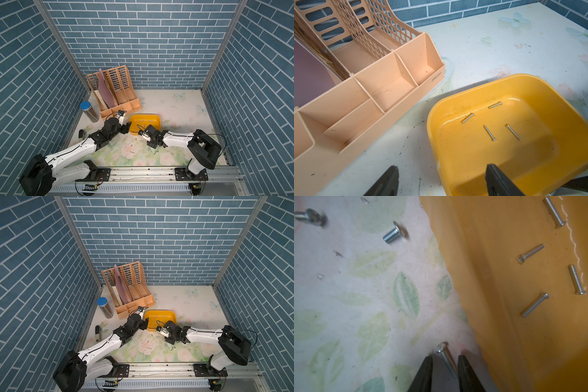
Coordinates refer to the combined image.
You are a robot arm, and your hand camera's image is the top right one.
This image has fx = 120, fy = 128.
Aligning the TCP with the storage box located at 575,131 requires a shift to the right.
To be level with the storage box located at 575,131, the gripper must still advance 0.10 meters.
